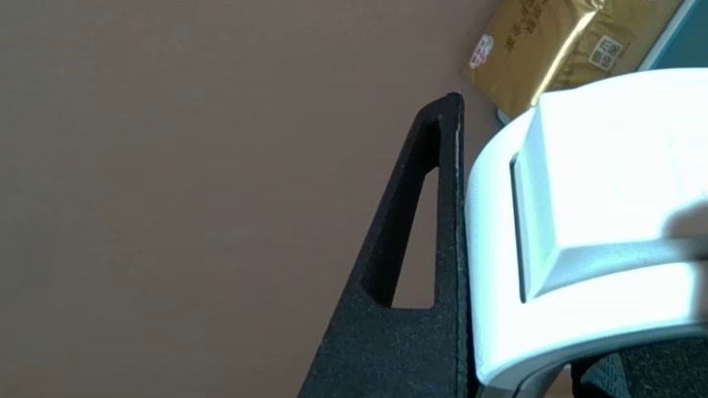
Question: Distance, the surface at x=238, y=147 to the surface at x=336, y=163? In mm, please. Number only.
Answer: 76

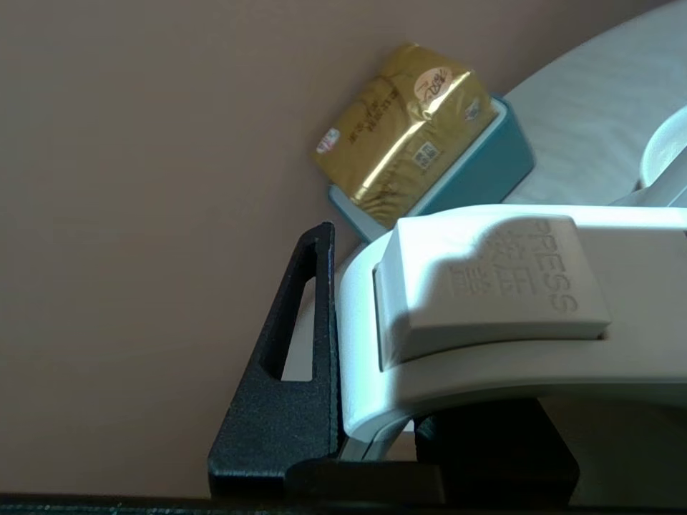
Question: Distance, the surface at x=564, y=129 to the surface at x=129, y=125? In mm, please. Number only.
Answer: 423

